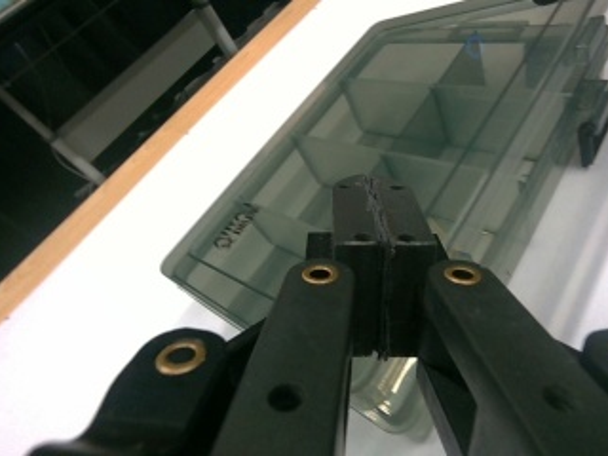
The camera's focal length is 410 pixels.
Depth of the spot at 19,375 from the viewer?
a) 14.3 cm b) 27.8 cm
=> b
How far does the spot at 382,399 lie from the point of view of this shot?
a) 24.8 cm b) 53.7 cm c) 11.4 cm d) 116.6 cm
=> c
Can you tell how far the spot at 350,312 is from the camera?
a) 12.4 cm b) 2.0 cm c) 3.7 cm d) 6.8 cm
=> d
What's the camera's distance to the spot at 605,247?
a) 27.7 cm b) 15.7 cm c) 85.5 cm d) 48.6 cm
=> b
which is nearer, the spot at 373,56 or the spot at 185,244
a) the spot at 185,244 b) the spot at 373,56
=> a
